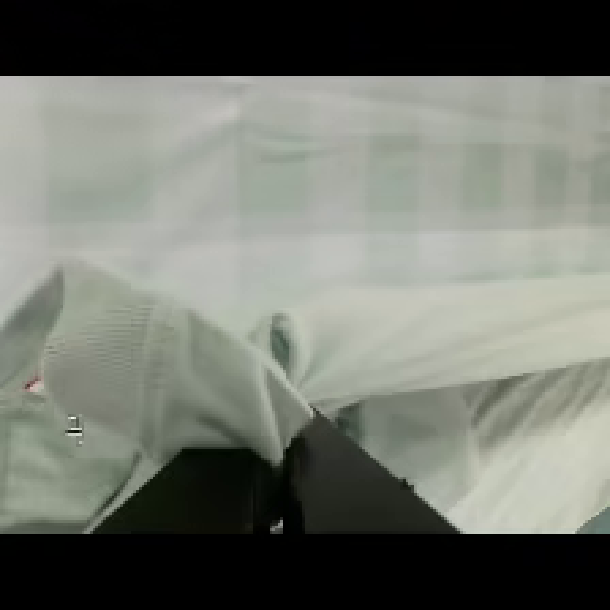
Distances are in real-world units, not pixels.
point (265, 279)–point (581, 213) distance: 0.272m
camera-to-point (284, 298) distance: 0.289m
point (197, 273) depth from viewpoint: 0.258m
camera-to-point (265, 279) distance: 0.280m
